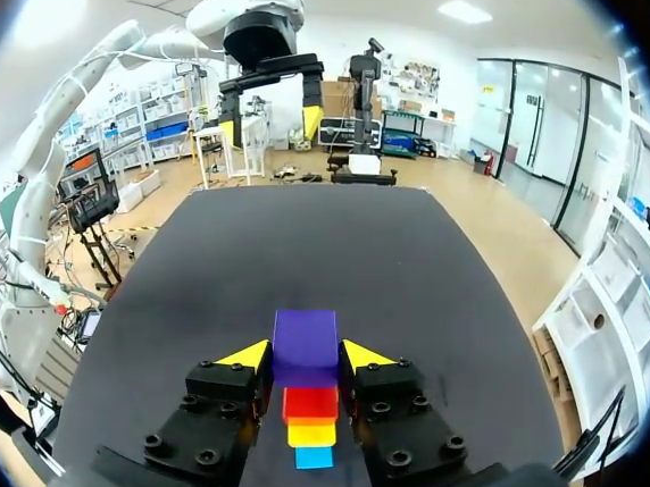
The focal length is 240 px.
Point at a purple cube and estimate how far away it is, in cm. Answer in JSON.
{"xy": [305, 344], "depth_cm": 10.0}
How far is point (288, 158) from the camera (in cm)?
333.1
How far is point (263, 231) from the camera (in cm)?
45.4
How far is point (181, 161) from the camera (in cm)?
352.6
